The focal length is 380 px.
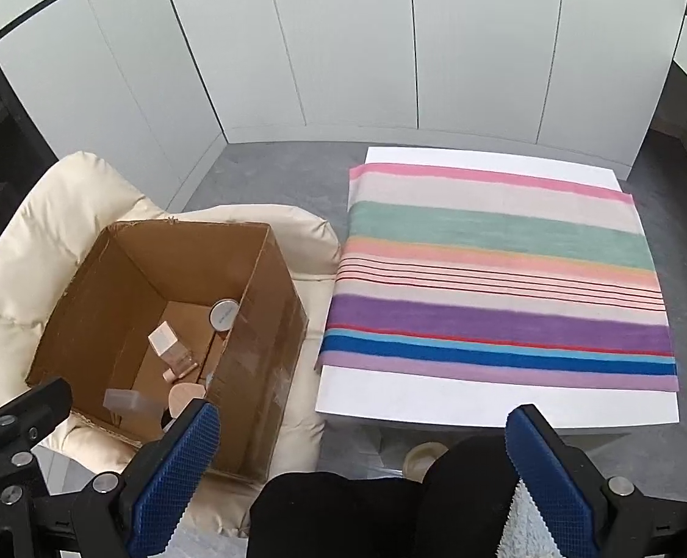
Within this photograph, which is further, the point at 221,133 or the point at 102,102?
the point at 221,133

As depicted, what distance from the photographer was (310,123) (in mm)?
1464

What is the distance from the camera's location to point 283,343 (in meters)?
0.487

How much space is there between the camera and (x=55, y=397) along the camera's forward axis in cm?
11.1

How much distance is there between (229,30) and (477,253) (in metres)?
1.244

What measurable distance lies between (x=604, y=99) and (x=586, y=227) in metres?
0.824

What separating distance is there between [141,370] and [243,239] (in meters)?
0.331

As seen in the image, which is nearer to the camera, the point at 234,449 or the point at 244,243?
the point at 234,449

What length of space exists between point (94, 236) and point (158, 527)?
0.649 meters

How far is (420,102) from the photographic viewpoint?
1.253 metres

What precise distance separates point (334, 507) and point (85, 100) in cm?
122.0

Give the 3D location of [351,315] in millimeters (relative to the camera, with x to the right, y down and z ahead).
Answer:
(11, 52, 531)

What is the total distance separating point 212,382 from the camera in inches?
12.43

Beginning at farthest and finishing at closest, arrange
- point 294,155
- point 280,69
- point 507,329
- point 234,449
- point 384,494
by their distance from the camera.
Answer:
point 294,155 > point 280,69 > point 507,329 > point 384,494 > point 234,449

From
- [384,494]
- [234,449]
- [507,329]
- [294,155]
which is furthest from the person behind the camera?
[294,155]

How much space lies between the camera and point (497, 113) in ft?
3.885

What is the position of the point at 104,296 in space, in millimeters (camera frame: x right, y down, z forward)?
(-370, 22, 498)

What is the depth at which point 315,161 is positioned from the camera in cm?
145.2

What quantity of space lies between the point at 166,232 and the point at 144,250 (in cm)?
8.1

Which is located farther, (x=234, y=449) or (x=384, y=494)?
(x=384, y=494)

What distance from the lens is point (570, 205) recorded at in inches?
23.22

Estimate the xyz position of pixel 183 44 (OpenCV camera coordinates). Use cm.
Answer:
(-64.4, -94.3, 119.2)

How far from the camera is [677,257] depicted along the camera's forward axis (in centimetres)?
95.6
